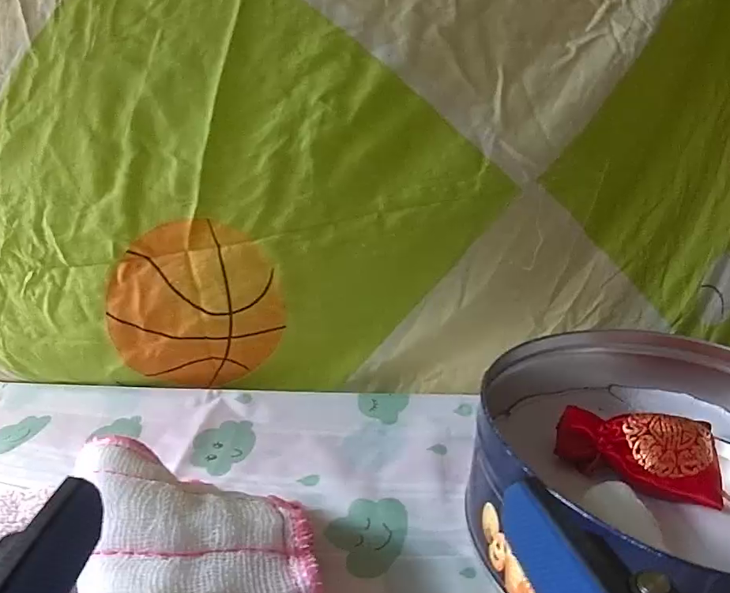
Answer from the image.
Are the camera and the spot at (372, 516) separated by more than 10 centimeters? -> yes
